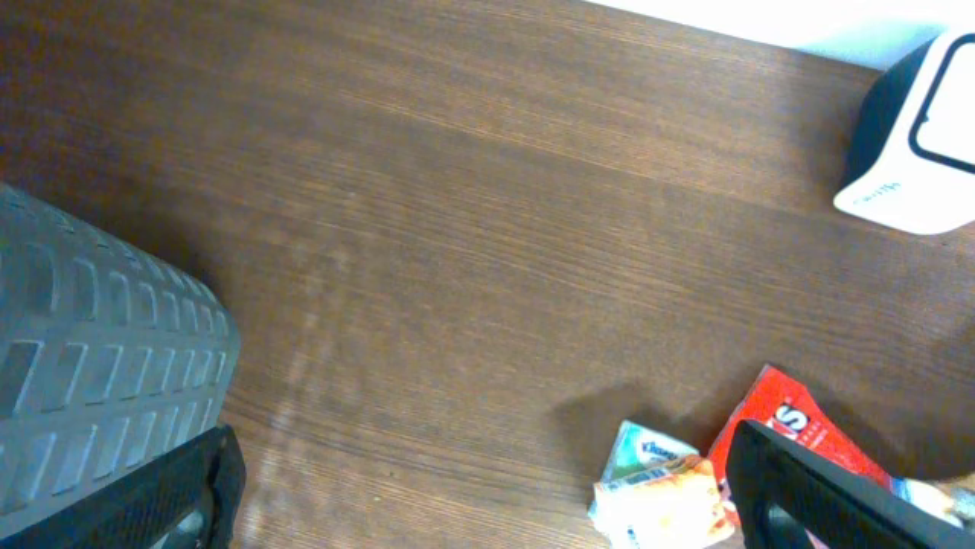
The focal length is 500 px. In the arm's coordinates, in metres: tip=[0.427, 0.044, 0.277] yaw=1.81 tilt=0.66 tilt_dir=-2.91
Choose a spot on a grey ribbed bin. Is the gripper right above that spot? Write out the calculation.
Grey ribbed bin: pixel (119, 337)
Going straight down, the gripper lands at: (484, 396)
Error right in the picture: about -0.169 m
Error up in the picture: about 0.029 m
Picture right, in the arm's axes = (cos(yaw), sin(yaw)) = (cos(1.81), sin(1.81)) = (-0.237, 0.972)
Picture up, in the arm's axes = (-sin(yaw), cos(yaw)) = (-0.972, -0.237)
Move = error right * picture right + error up * picture up = -0.169 * (-0.237, 0.972) + 0.029 * (-0.972, -0.237) = (0.012, -0.171) m
Goal = tip + move = (0.427, 0.044) + (0.012, -0.171) = (0.439, -0.127) m
Distance to move = sqrt(0.012^2 + (-0.171)^2) = 0.171 m
Lined up (within 0.02 m)? 0.171 >= 0.02, so no
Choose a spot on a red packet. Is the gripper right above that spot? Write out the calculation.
Red packet: pixel (777, 404)
Going straight down, the gripper lands at: (484, 396)
Error right in the picture: about 0.218 m
Error up in the picture: about -0.005 m
Picture right, in the arm's axes = (cos(yaw), sin(yaw)) = (cos(1.81), sin(1.81)) = (-0.237, 0.972)
Picture up, in the arm's axes = (-sin(yaw), cos(yaw)) = (-0.972, -0.237)
Move = error right * picture right + error up * picture up = 0.218 * (-0.237, 0.972) + (-0.005) * (-0.972, -0.237) = (-0.047, 0.213) m
Goal = tip + move = (0.427, 0.044) + (-0.047, 0.213) = (0.380, 0.257) m
Distance to move = sqrt((-0.047)^2 + 0.213^2) = 0.218 m
Lined up (within 0.02 m)? 0.218 >= 0.02, so no
